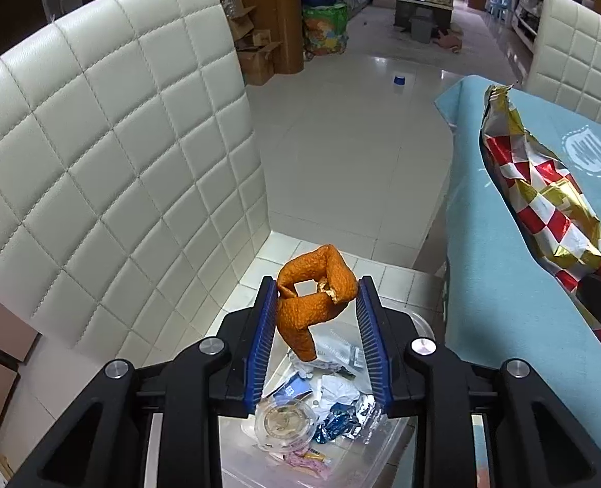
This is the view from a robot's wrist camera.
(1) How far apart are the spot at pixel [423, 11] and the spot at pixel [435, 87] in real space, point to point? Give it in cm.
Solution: 116.0
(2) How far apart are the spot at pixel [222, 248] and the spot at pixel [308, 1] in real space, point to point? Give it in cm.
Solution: 240.7
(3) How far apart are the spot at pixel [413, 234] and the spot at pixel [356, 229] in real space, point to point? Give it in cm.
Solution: 22.9
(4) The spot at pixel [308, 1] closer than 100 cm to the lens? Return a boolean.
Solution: False
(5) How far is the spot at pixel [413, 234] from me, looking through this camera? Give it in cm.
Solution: 118.4
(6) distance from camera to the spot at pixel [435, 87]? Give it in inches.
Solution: 73.8
